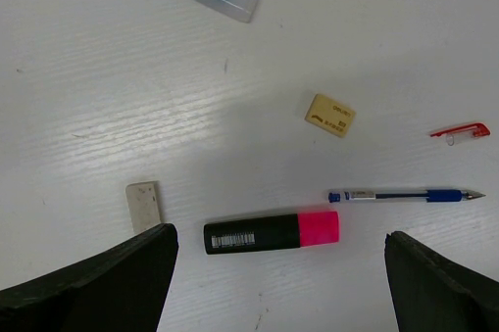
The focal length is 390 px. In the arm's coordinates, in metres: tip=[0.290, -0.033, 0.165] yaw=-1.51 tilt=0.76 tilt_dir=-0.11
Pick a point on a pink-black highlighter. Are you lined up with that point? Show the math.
Pink-black highlighter: at (295, 230)
Where the gripper would land if lowered straight down: (255, 186)
Offset right in the image ~ 0.030 m
Offset up in the image ~ -0.033 m
Image right, in the arm's axes = (cos(yaw), sin(yaw)) = (cos(-1.51), sin(-1.51)) = (0.061, -0.998)
Image up, in the arm's axes = (-sin(yaw), cos(yaw)) = (0.998, 0.061)
Move = offset right * image right + offset up * image up = 0.030 * (0.061, -0.998) + (-0.033) * (0.998, 0.061) = (-0.031, -0.032) m
Goal = tip + move = (0.290, -0.033) + (-0.031, -0.032) = (0.259, -0.065) m
Distance to move = sqrt((-0.031)**2 + (-0.032)**2) = 0.045 m
Lined up (within 0.02 m)? 0.045 >= 0.02, so no
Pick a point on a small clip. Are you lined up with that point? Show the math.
Small clip: at (474, 130)
Where the gripper would land if lowered straight down: (255, 186)
Offset right in the image ~ 0.182 m
Offset up in the image ~ 0.046 m
Image right, in the arm's axes = (cos(yaw), sin(yaw)) = (cos(-1.51), sin(-1.51)) = (0.061, -0.998)
Image up, in the arm's axes = (-sin(yaw), cos(yaw)) = (0.998, 0.061)
Move = offset right * image right + offset up * image up = 0.182 * (0.061, -0.998) + 0.046 * (0.998, 0.061) = (0.057, -0.179) m
Goal = tip + move = (0.290, -0.033) + (0.057, -0.179) = (0.347, -0.212) m
Distance to move = sqrt(0.057**2 + (-0.179)**2) = 0.188 m
Lined up (within 0.02 m)? 0.188 >= 0.02, so no
